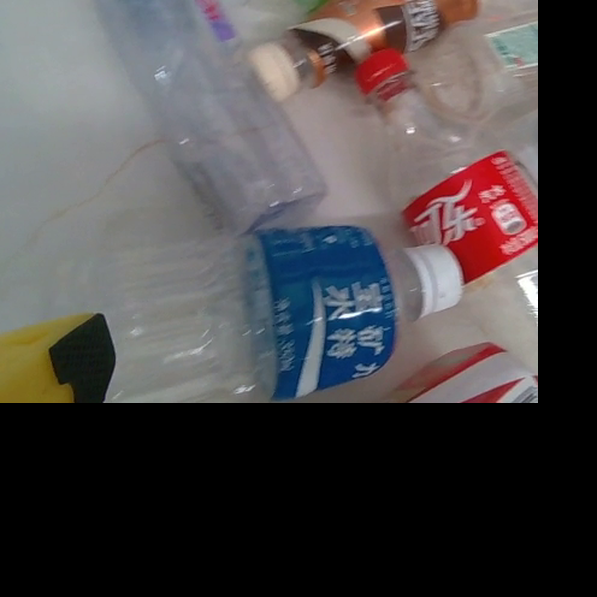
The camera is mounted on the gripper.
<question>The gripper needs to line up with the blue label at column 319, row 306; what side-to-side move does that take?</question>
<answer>0.8 centimetres to the left</answer>
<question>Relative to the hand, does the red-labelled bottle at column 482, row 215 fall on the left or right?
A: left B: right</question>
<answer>B</answer>
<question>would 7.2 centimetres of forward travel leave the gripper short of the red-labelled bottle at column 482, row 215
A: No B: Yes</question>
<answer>B</answer>
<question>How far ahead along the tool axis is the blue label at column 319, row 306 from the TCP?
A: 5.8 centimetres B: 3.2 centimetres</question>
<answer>A</answer>
